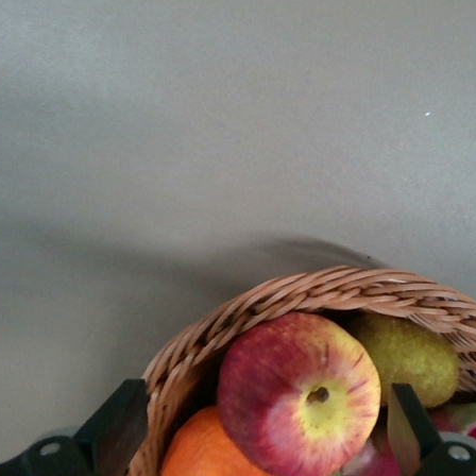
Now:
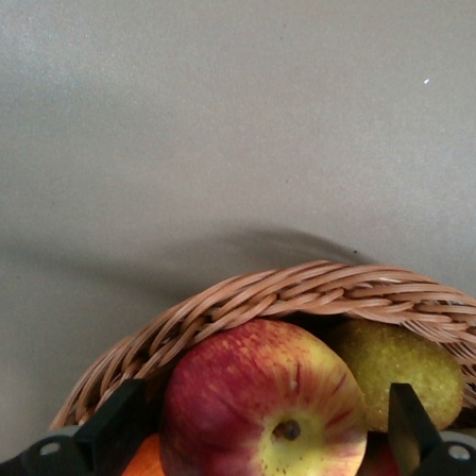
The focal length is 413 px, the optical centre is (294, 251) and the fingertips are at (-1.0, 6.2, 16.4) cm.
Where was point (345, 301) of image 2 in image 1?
[361, 297]
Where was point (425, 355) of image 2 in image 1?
[427, 342]
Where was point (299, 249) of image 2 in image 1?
[321, 255]
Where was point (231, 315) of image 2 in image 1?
[271, 309]
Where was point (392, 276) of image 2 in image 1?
[399, 277]
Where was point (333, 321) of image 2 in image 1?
[351, 315]
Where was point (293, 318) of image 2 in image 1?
[321, 312]
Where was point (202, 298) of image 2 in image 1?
[248, 296]
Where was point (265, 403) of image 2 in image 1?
[303, 373]
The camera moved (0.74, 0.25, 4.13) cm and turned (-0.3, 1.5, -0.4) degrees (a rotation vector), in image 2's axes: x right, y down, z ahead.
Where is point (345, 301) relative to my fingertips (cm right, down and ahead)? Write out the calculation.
Same point in image 1: (361, 297)
Lens distortion: small
Corrected for the turn = (361, 297) rotated by (0.3, -1.5, 0.4) degrees = (350, 295)
Parallax in y = 295 - 301 = -6 px, too small to triangulate
Estimated depth ≈ 16.4 cm
Right of the camera = (x - centre x) · depth / focal length = (345 - 294) · 16.4 / 413 = 2.0 cm
Down from the camera = (y - centre y) · depth / focal length = (301 - 251) · 16.4 / 413 = 2.0 cm
From the fingertips = (right, down, depth) - fingertips = (2.0, 2.0, 16.4) - (-1.0, 6.2, 16.4) = (3.0, -4.2, 0.0) cm
Between the fingers? no
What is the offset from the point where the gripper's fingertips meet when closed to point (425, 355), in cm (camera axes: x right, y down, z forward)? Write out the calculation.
Same point in image 1: (427, 342)
Lens distortion: small
Corrected for the turn = (427, 342) rotated by (0.3, -1.5, 0.4) degrees = (414, 340)
Parallax in y = 340 - 355 = -15 px
Pixels from centre = 340 - 251 = 89 px
Depth = (focal length · move down - pixels from centre · move ahead) / parallax = (413 · 0.25 - 89 · 4.13) / (-15) = (103.25 - 367.57) / (-15) = -264.32 / (-15) = 17.6 cm
Right of the camera = (x - centre x) · depth / focal length = (425 - 294) · 17.6 / 413 = 5.6 cm
Down from the camera = (y - centre y) · depth / focal length = (355 - 251) · 17.6 / 413 = 4.4 cm
From the fingertips = (right, down, depth) - fingertips = (5.6, 4.4, 17.6) - (-1.0, 6.2, 16.4) = (6.6, -1.8, 1.2) cm
Between the fingers? no
